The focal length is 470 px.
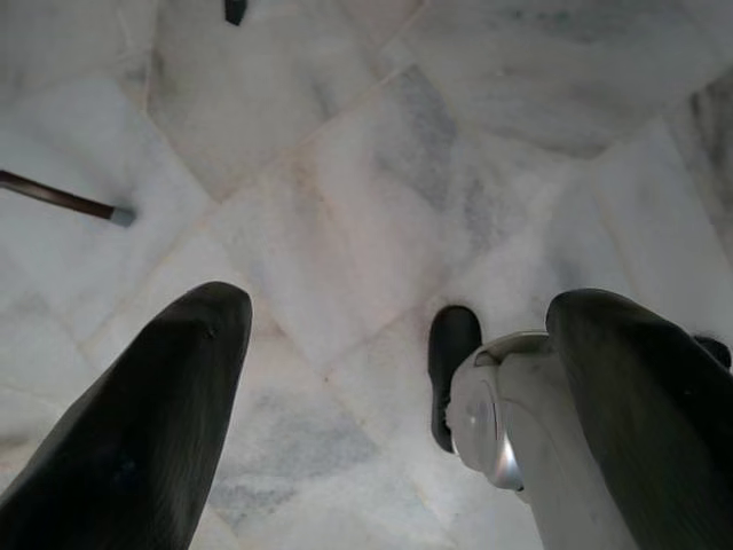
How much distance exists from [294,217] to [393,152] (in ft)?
0.520

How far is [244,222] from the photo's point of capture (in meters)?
0.631

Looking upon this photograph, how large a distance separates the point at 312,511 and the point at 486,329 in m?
0.353

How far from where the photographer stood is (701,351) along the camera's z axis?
7.0cm

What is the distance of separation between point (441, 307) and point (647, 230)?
0.288 m

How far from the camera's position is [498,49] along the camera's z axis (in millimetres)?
599

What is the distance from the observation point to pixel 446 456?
0.628 metres

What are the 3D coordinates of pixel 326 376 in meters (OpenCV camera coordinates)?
(-0.061, 0.140, 0.633)

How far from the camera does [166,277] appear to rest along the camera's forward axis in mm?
642

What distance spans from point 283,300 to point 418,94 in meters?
0.331

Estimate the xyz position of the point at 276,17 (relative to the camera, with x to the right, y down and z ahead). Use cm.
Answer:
(-12.7, -34.6, 61.4)

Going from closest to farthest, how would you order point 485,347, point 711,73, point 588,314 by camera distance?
1. point 588,314
2. point 485,347
3. point 711,73

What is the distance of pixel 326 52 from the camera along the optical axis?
0.613 metres

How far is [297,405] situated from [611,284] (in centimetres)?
45.3

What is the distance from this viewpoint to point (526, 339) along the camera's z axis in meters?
0.282

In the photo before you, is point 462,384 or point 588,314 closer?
point 588,314

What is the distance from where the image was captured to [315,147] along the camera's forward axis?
62.0 cm

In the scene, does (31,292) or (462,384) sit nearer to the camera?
(462,384)

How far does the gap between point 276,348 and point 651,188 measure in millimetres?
543

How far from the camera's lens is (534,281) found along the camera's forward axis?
0.611 meters

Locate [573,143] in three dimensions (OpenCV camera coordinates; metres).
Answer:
(0.265, -0.171, 0.600)

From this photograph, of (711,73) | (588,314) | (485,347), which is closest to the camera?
(588,314)

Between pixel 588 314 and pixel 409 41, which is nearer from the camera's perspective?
pixel 588 314
